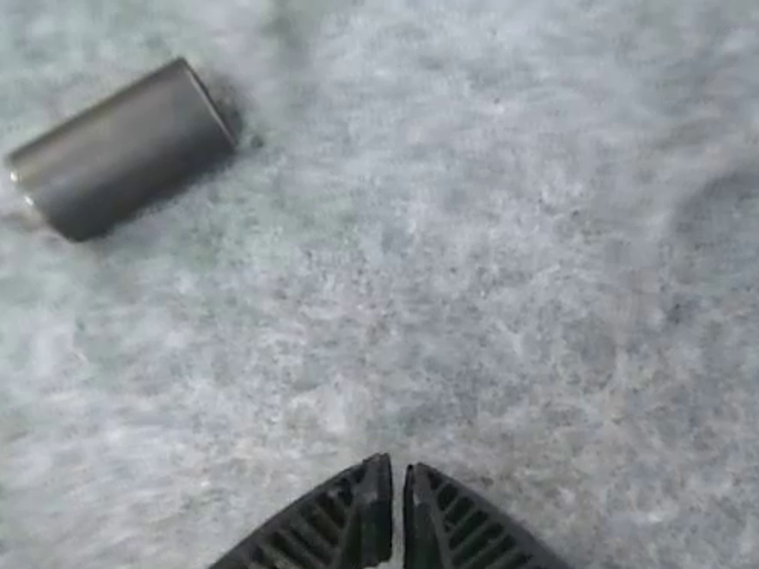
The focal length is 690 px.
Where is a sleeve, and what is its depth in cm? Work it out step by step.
Location: (124, 150)
Endpoints: (34, 206), (215, 103)
Size in the image = √((215 - 34)² + (206 - 103)²) = 208 px
True size ≈ 3.5 cm
Depth = focal length · true size / size in the image = 690 · 3.5 / 208 = 11.6 cm
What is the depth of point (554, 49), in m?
0.132
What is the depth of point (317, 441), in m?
0.127
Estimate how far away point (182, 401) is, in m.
0.127
